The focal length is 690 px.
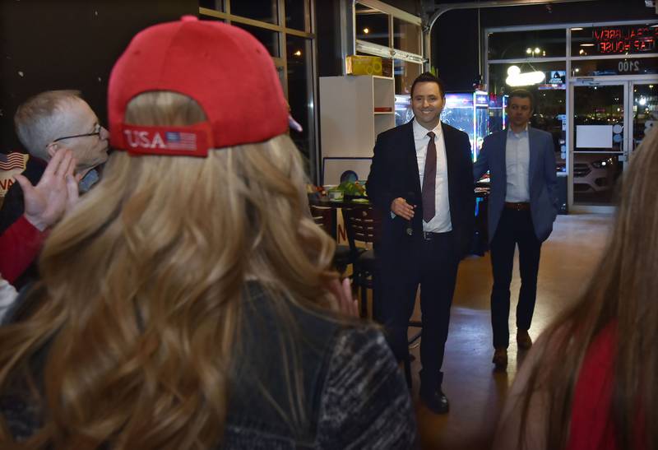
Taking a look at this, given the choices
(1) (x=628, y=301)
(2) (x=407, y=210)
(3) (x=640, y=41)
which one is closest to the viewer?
(1) (x=628, y=301)

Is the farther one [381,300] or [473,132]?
[473,132]

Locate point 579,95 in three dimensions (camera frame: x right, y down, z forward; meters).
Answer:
(4.36, -2.25, 11.96)

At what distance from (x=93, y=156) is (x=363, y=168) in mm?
5151

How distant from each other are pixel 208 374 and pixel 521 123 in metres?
4.08

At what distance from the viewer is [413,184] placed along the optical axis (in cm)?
372

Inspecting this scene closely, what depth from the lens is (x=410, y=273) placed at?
149 inches

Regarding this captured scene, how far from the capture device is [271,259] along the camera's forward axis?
89 cm

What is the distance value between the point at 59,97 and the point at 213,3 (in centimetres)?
474

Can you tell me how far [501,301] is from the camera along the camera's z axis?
4.51 metres

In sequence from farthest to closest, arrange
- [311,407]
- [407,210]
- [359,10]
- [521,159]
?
[359,10]
[521,159]
[407,210]
[311,407]

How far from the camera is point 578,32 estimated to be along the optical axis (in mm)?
11781

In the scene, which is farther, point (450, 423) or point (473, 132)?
point (473, 132)

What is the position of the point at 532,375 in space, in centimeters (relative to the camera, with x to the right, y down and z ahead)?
(33, 25, 113)

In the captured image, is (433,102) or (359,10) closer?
(433,102)

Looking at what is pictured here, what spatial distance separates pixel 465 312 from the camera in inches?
233

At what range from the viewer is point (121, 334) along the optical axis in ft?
2.77

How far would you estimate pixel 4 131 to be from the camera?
3773 mm

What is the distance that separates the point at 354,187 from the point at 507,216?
57.7 inches

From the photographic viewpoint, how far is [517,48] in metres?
12.2

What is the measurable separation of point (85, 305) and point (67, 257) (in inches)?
3.2

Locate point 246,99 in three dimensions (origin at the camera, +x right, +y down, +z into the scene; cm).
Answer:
(-11, -16, 88)

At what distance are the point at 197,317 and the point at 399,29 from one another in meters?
10.3
